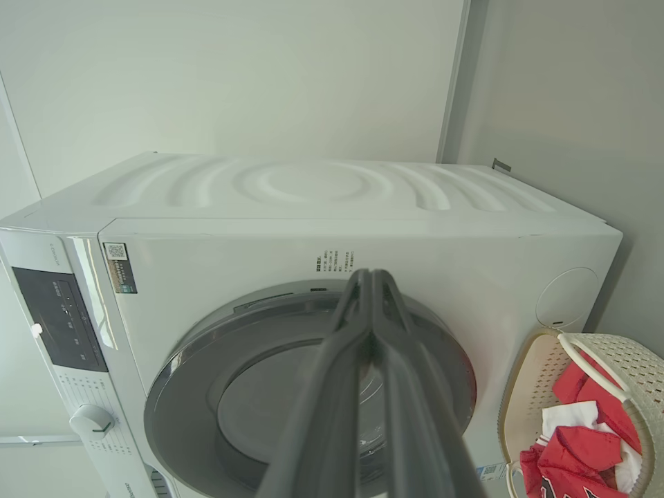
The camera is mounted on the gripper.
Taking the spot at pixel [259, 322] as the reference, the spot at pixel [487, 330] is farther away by 65 millimetres.
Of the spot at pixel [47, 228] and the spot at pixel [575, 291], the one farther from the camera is the spot at pixel [575, 291].
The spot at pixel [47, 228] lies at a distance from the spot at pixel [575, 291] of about 507 millimetres.
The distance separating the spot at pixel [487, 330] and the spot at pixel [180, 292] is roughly 312 millimetres.
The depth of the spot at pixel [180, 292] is 312 millimetres.
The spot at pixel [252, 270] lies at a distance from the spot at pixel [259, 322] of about 46 millimetres.
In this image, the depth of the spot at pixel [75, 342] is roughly 330 millimetres.
